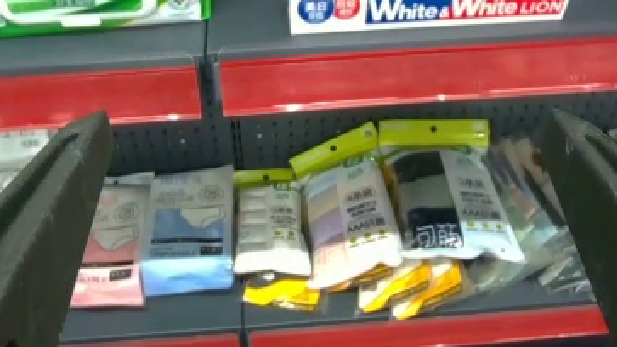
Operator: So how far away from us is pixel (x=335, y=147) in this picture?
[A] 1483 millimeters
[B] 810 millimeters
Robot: [B] 810 millimeters
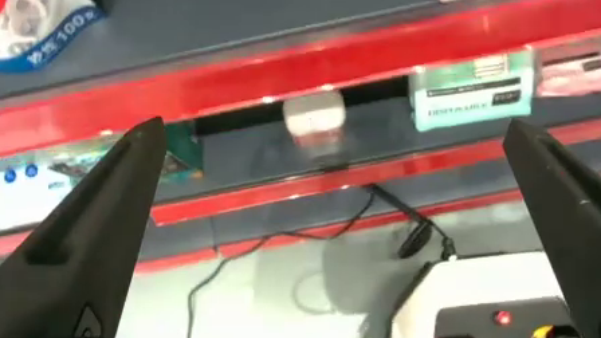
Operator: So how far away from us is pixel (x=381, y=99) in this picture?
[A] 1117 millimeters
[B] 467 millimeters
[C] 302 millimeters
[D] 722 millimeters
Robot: [D] 722 millimeters
